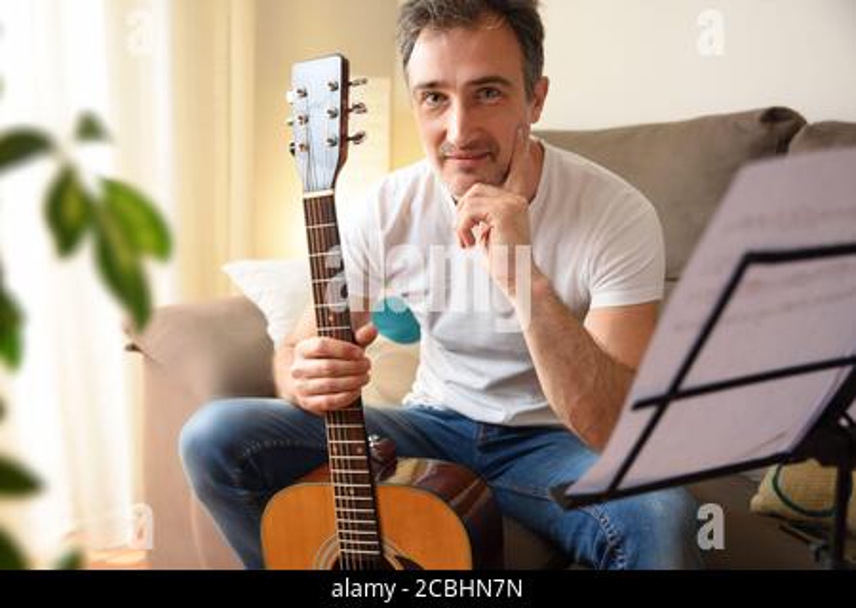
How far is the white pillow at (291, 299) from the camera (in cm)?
165.9
